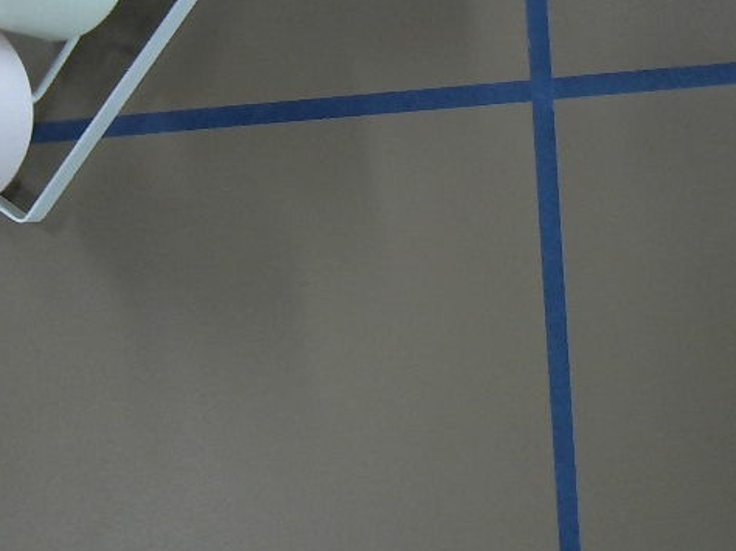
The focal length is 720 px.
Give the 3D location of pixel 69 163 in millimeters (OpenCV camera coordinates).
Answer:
(-139, -52, 343)

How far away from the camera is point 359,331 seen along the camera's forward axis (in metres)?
0.35

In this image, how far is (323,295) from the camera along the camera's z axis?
1.134 feet

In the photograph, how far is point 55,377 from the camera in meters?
0.36

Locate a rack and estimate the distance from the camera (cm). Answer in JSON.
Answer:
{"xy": [143, 61], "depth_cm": 33.6}

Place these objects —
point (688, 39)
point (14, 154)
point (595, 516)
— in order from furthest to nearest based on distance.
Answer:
point (595, 516), point (688, 39), point (14, 154)

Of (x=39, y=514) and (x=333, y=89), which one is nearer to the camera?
(x=333, y=89)

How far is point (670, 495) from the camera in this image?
0.34 metres

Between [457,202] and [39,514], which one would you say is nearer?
[457,202]

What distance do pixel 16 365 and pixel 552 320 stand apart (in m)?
0.26

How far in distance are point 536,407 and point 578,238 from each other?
0.08 metres

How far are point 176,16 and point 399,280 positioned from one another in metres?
0.16

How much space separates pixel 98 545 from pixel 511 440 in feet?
0.69

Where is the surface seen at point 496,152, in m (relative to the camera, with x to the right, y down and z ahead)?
(0.060, -0.057, 0.331)

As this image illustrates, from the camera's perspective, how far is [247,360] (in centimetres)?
35.2

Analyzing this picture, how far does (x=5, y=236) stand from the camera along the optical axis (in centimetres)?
35.8

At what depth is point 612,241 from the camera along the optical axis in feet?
1.08

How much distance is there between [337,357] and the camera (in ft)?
1.14
